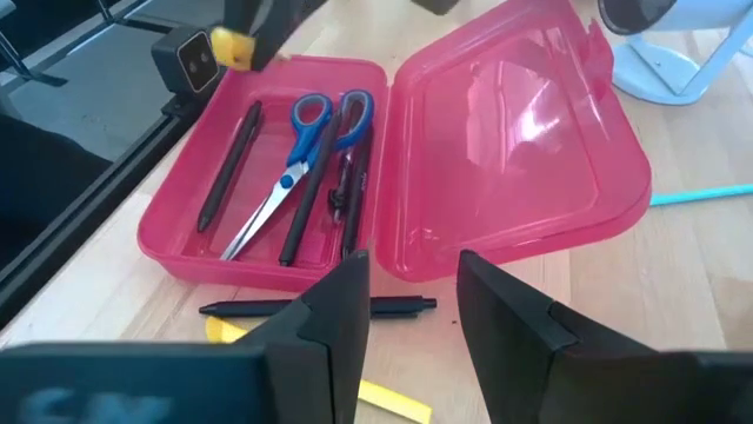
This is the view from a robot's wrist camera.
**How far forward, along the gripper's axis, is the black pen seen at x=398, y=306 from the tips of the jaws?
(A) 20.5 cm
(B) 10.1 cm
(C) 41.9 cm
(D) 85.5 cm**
(B)

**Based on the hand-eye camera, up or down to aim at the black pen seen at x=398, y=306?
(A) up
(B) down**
(B)

